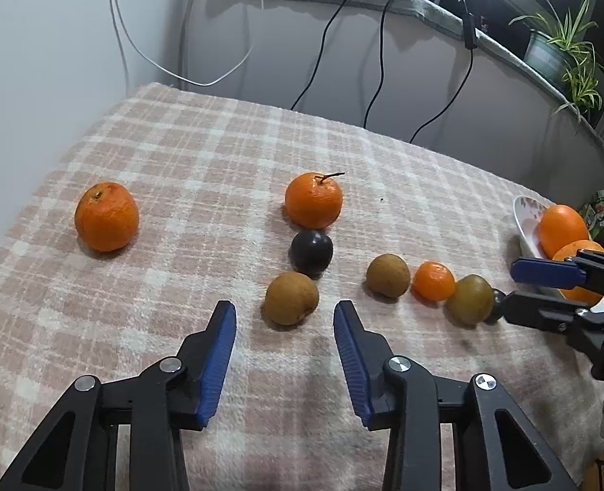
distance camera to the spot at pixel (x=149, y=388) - 6.7 cm
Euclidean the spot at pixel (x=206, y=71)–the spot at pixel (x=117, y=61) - 23.0 cm
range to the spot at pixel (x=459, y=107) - 46.9 cm
